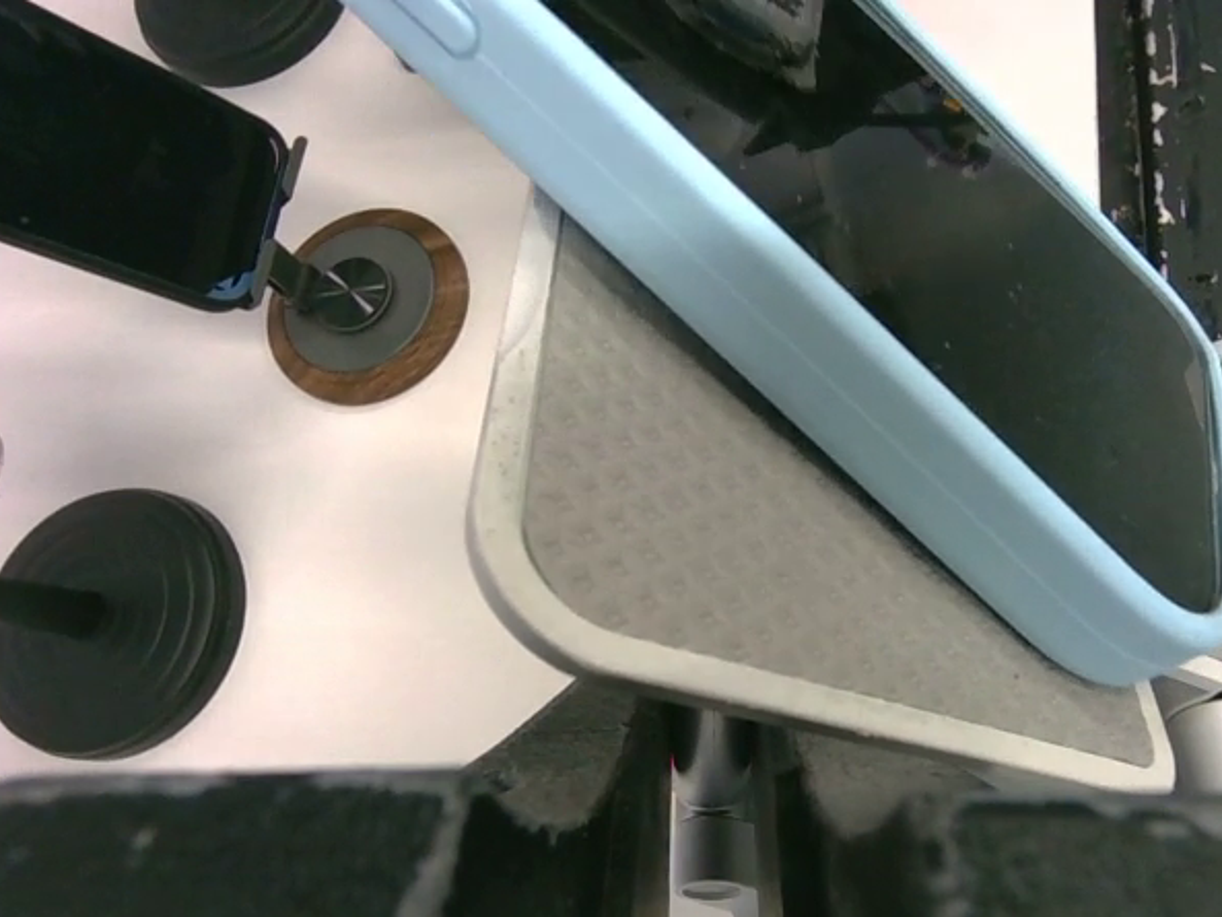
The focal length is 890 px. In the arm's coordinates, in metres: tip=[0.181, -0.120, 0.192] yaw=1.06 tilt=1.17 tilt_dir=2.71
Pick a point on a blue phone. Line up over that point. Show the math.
Blue phone: pixel (784, 163)
Going straight down, the gripper lands at: (717, 608)
Gap right in the image ≈ 0.022 m
Gap up in the image ≈ 0.033 m
Image right, in the arm's axes = (cos(yaw), sin(yaw)) = (cos(1.06), sin(1.06)) = (0.489, 0.872)
Image up, in the arm's axes = (-sin(yaw), cos(yaw)) = (-0.872, 0.489)
Move = gap right × image right + gap up × image up = 0.022 × (0.489, 0.872) + 0.033 × (-0.872, 0.489) = (-0.018, 0.035) m
Target = tip + move = (0.181, -0.120) + (-0.018, 0.035) = (0.163, -0.085) m
Distance to move = √((-0.018)² + 0.035²) = 0.039 m
Lined up already (within 0.02 m)? 0.039 ≥ 0.02, so no
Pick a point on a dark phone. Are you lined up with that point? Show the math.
Dark phone: pixel (911, 196)
Going straight down, the gripper lands at: (717, 608)
Gap right in the image ≈ 0.034 m
Gap up in the image ≈ 0.036 m
Image right, in the arm's axes = (cos(yaw), sin(yaw)) = (cos(1.06), sin(1.06)) = (0.489, 0.872)
Image up, in the arm's axes = (-sin(yaw), cos(yaw)) = (-0.872, 0.489)
Move = gap right × image right + gap up × image up = 0.034 × (0.489, 0.872) + 0.036 × (-0.872, 0.489) = (-0.015, 0.047) m
Target = tip + move = (0.181, -0.120) + (-0.015, 0.047) = (0.166, -0.073) m
Distance to move = √((-0.015)² + 0.047²) = 0.049 m
Lined up (within 0.02 m)? 0.049 ≥ 0.02, so no
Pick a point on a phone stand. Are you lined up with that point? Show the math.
Phone stand: pixel (106, 608)
Going straight down, the gripper lands at: (717, 608)
Gap right in the image ≈ -0.284 m
Gap up in the image ≈ 0.034 m
Image right, in the arm's axes = (cos(yaw), sin(yaw)) = (cos(1.06), sin(1.06)) = (0.489, 0.872)
Image up, in the arm's axes = (-sin(yaw), cos(yaw)) = (-0.872, 0.489)
Move = gap right × image right + gap up × image up = -0.284 × (0.489, 0.872) + 0.034 × (-0.872, 0.489) = (-0.169, -0.231) m
Target = tip + move = (0.181, -0.120) + (-0.169, -0.231) = (0.012, -0.351) m
Distance to move = √((-0.169)² + (-0.231)²) = 0.286 m
Lined up (within 0.02 m)? 0.286 ≥ 0.02, so no
